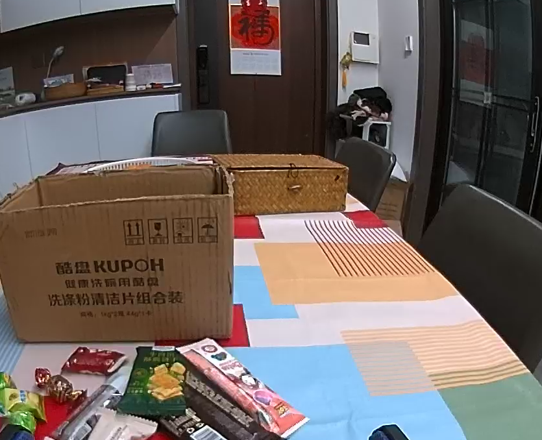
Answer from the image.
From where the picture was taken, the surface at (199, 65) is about 97.5 in away.
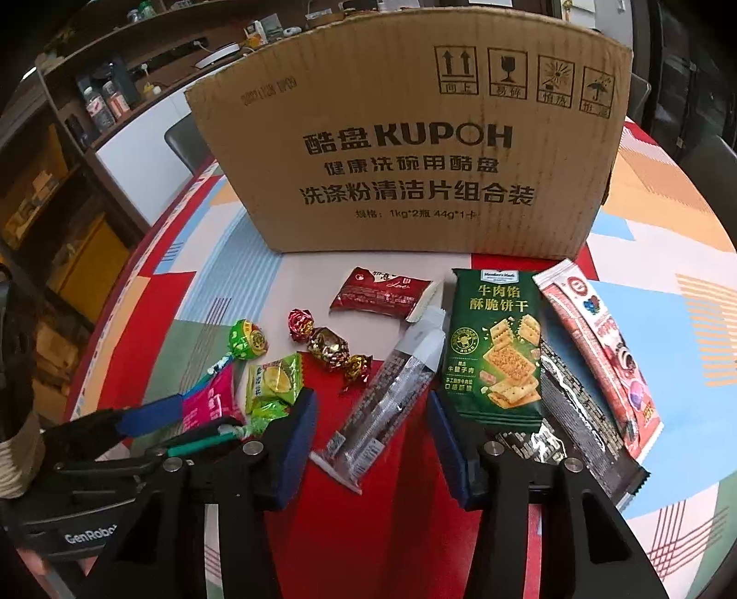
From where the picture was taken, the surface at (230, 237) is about 10.2 in away.
